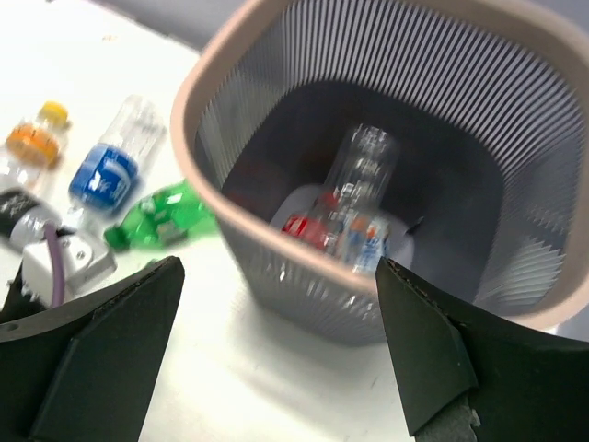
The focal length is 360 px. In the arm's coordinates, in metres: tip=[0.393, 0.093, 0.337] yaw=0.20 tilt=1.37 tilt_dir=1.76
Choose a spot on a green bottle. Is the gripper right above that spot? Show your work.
Green bottle: at (172, 215)
Going straight down, the gripper lands at: (271, 361)
Offset right in the image ≈ -0.129 m
Offset up in the image ≈ 0.161 m
Image right, in the arm's axes = (cos(yaw), sin(yaw)) = (cos(0.20), sin(0.20)) = (0.980, 0.199)
Image up, in the arm's axes = (-sin(yaw), cos(yaw)) = (-0.199, 0.980)
Move = offset right · image right + offset up · image up = -0.129 · (0.980, 0.199) + 0.161 · (-0.199, 0.980) = (-0.158, 0.132) m
Goal = tip + move = (0.393, 0.093) + (-0.158, 0.132) = (0.235, 0.225) m
Distance to move = √((-0.158)² + 0.132²) = 0.206 m
Lined up (within 0.02 m)? 0.206 ≥ 0.02, so no
